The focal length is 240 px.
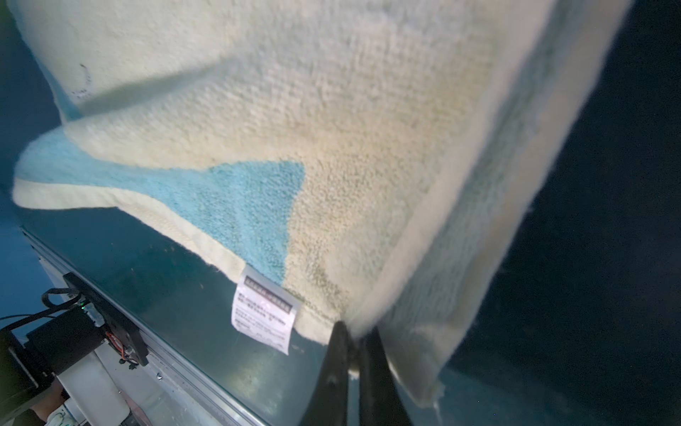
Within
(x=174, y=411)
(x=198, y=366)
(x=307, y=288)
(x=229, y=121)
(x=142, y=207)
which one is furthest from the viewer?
(x=174, y=411)

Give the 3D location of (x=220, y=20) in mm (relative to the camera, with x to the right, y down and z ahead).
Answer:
(-34, -46, 66)

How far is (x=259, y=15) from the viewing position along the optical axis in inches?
2.30

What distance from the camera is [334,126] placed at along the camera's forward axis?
0.059 m

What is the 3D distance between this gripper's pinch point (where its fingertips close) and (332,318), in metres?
0.006

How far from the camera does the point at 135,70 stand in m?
0.092

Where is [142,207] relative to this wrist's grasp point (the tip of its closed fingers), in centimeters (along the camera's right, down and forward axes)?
(-9.8, -4.6, 2.4)

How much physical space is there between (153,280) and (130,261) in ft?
0.107

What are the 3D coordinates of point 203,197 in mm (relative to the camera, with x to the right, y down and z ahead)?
(-57, -1, 97)

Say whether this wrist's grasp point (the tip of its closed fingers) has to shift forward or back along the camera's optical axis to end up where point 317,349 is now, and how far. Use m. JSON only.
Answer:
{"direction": "forward", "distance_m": 0.028}

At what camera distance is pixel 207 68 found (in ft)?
0.232

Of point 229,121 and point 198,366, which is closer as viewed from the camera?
point 229,121

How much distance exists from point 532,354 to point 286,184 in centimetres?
8.7

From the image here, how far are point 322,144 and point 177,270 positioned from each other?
0.167 metres

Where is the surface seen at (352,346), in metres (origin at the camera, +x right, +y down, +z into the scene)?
(0.003, 0.049, 0.084)

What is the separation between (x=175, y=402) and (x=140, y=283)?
23.1cm

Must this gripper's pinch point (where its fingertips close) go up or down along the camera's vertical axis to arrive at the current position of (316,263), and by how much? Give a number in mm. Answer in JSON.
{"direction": "up", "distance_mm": 28}

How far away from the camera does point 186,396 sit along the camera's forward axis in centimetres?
29.4

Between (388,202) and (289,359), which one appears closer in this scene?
(388,202)

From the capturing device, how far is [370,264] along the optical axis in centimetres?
8.0

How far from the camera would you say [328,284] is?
91mm

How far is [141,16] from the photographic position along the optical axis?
0.082 metres

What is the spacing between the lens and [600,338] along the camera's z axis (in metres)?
0.060

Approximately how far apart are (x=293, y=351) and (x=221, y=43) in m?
0.140

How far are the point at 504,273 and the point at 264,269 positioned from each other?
3.46 inches

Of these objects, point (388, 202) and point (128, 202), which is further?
point (128, 202)

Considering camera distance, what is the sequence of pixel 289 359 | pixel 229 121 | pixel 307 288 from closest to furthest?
pixel 229 121, pixel 307 288, pixel 289 359
